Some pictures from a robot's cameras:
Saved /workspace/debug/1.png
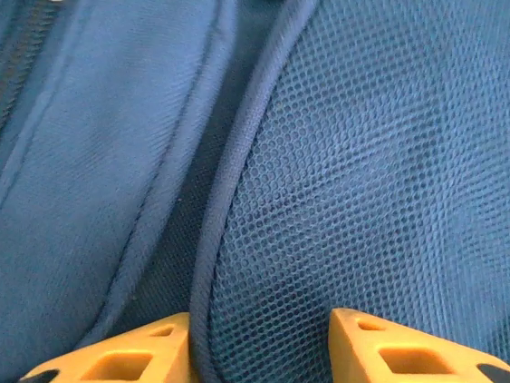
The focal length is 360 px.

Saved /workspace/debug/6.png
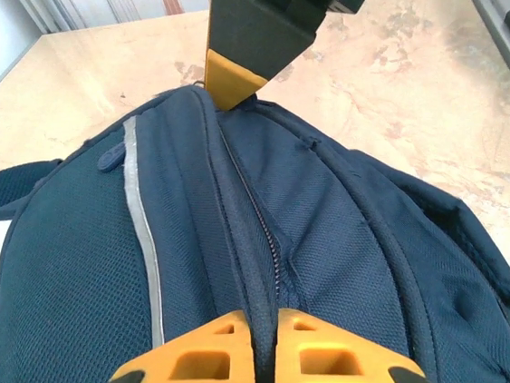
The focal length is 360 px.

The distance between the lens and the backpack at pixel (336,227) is 0.131 m.
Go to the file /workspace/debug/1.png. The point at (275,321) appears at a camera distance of 0.089 m.
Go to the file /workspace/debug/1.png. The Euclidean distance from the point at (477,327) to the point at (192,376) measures 0.079 m.
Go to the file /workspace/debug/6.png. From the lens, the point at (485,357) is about 0.128 m away.
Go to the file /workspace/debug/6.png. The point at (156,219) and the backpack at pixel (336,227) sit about 0.066 m from each other.
